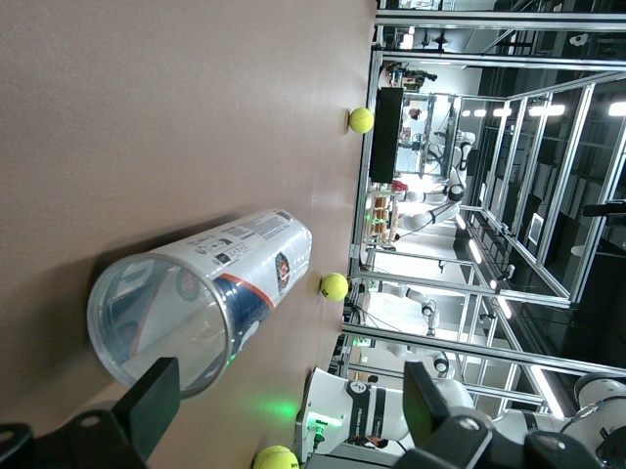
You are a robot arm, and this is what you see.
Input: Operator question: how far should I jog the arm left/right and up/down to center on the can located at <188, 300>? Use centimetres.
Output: left: 7.6; up: 1.3
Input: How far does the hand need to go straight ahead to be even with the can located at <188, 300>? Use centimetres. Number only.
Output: 9.2
